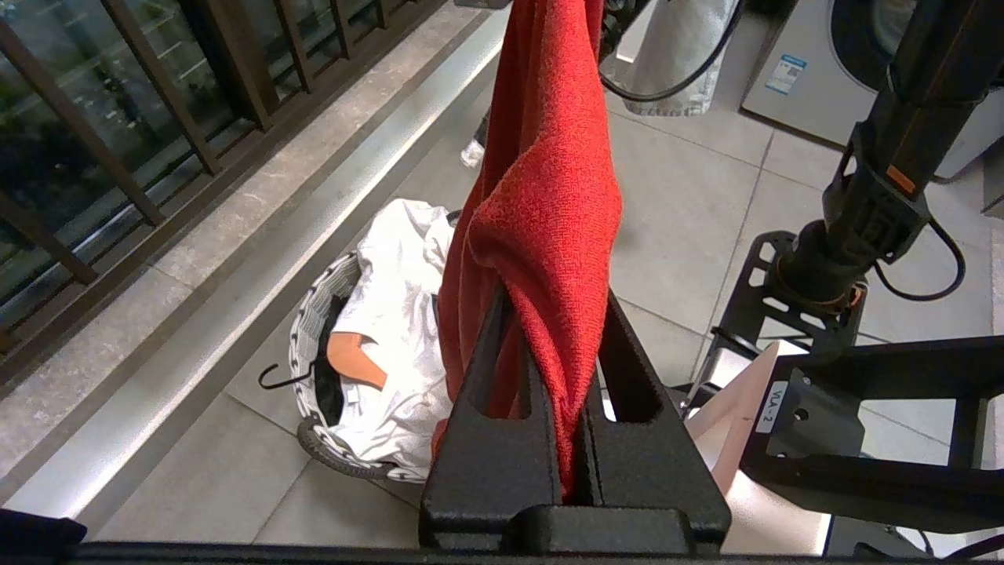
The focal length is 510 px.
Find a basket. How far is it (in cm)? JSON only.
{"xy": [313, 313], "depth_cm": 78.3}
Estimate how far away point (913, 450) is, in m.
1.075
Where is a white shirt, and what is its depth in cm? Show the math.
Location: (391, 313)
Opposite edges: (390, 461), (394, 200)
Span in the image = sqrt((394 - 390)^2 + (461 - 200)^2) = 261 px
Real span ≈ 40.4 cm
Depth = focal length * real span / span in the image = 510 * 40.4 / 261 = 78.9 cm
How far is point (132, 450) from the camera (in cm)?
88.2
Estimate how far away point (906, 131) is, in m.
0.404
